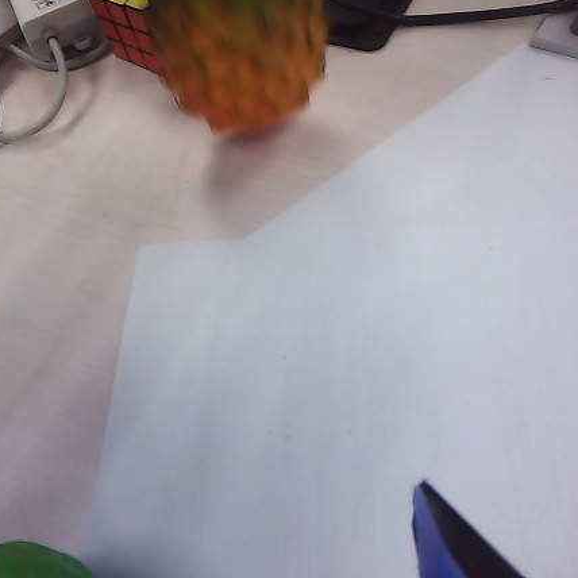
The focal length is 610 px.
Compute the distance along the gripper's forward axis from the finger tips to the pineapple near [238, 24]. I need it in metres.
~0.259 metres.
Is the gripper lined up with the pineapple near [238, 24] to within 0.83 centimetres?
No.
